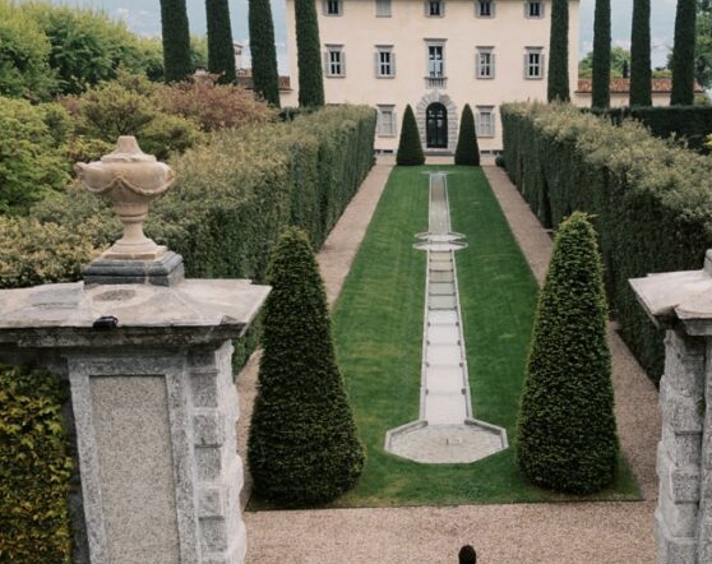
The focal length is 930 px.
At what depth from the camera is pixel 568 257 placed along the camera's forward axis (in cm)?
1307

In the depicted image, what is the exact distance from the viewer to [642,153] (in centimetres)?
2073

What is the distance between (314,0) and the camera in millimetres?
56793

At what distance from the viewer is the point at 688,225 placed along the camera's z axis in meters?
14.8

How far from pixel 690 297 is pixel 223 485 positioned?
13.2ft

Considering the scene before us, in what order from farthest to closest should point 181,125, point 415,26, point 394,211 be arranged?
point 415,26, point 394,211, point 181,125

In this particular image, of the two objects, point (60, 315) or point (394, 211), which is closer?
point (60, 315)

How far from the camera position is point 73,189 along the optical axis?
16.5 metres

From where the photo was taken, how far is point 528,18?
6185 cm

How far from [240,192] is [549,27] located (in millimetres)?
48429

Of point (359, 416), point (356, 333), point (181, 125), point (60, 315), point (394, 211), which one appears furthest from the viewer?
point (394, 211)

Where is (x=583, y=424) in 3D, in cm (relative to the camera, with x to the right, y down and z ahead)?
(326, 203, 1304)

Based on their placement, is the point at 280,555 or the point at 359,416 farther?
the point at 359,416

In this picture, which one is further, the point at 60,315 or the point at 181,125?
the point at 181,125

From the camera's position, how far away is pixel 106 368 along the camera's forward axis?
7273 mm

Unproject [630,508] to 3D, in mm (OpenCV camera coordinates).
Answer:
(3892, 3198, 12760)

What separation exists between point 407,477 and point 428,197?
1169 inches

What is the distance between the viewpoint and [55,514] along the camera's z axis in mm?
7448

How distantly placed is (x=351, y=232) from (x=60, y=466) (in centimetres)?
2729

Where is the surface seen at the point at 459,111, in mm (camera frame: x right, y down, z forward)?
(7018, -11331, 63194)

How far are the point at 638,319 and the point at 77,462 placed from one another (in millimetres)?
13779

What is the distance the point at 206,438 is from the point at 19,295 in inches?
77.7

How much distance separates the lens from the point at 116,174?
24.8 ft
